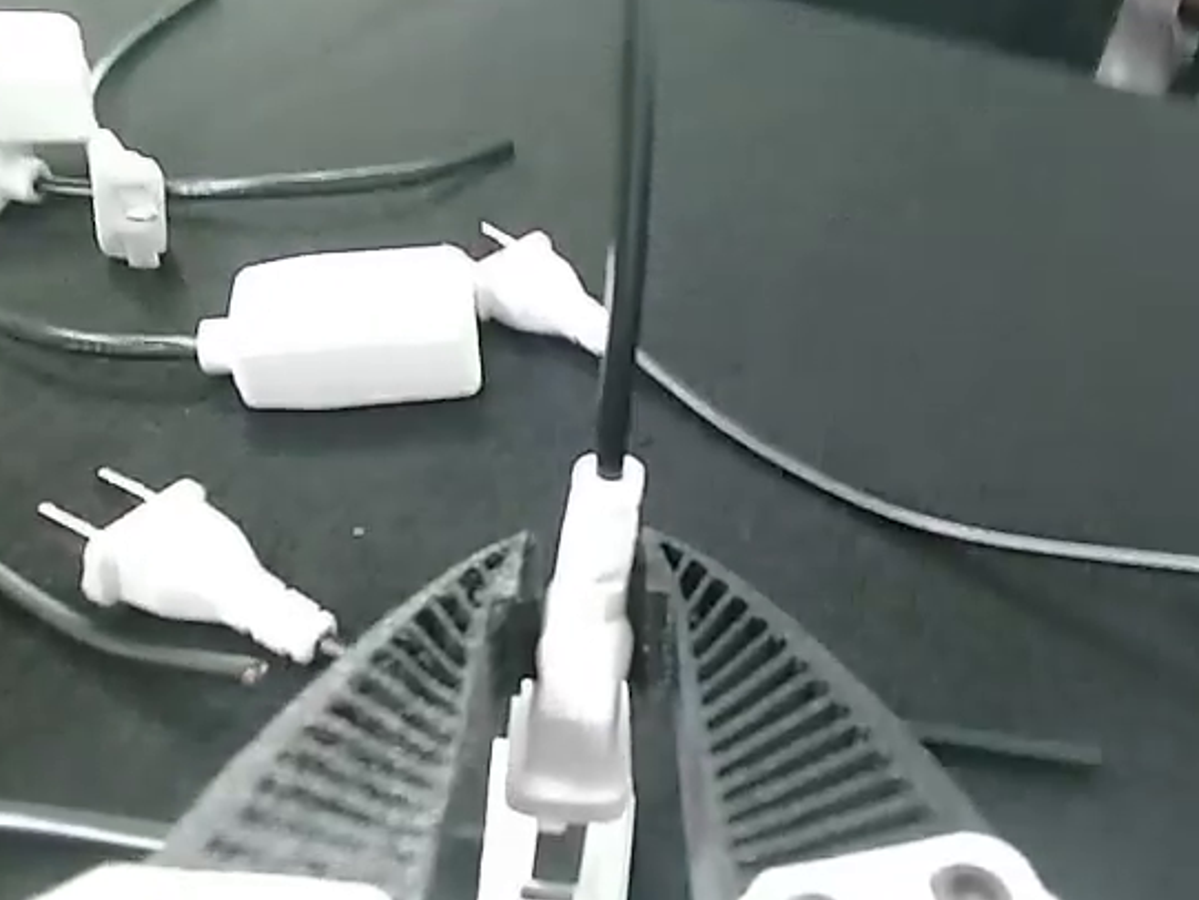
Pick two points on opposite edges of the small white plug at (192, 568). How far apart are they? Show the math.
Actual size ≈ 2.0 cm
Edges: (178, 620), (211, 505)
Apparent size = √((211 − 178)² + (620 − 505)²) = 120 px
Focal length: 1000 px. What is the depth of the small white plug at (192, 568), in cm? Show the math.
Depth = focal length × actual size ÷ apparent size = 1000 × 2.0 ÷ 120 = 16.7 cm
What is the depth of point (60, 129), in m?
0.236
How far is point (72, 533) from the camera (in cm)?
17.5
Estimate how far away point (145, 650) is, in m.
0.157
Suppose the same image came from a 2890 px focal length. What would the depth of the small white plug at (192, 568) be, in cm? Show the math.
Depth = focal length × actual size ÷ apparent size = 2890 × 2.0 ÷ 120 = 48.2 cm
